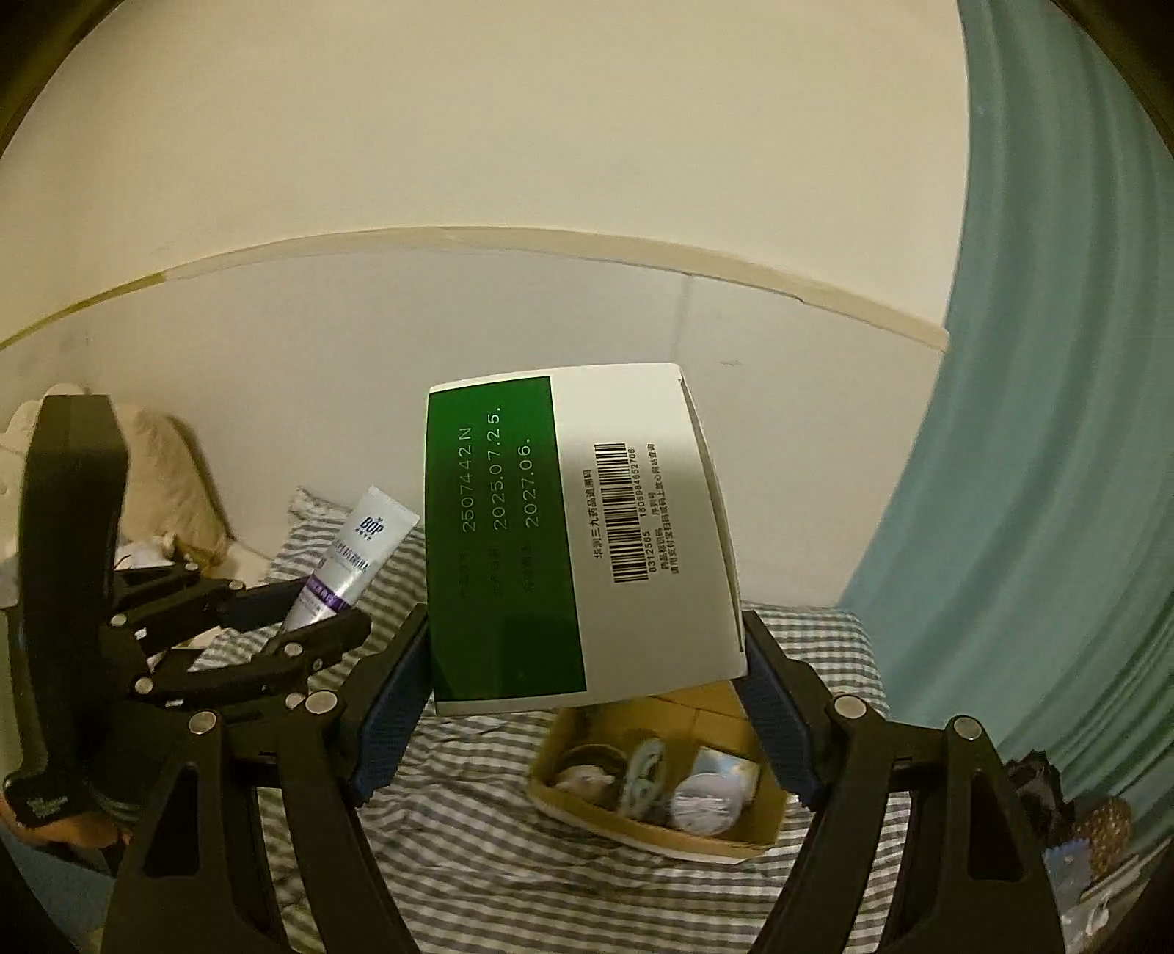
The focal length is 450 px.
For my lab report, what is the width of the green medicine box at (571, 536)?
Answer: 72 millimetres
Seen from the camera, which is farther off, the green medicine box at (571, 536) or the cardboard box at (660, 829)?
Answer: the cardboard box
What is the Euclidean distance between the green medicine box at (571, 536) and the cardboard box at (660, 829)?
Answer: 307 millimetres
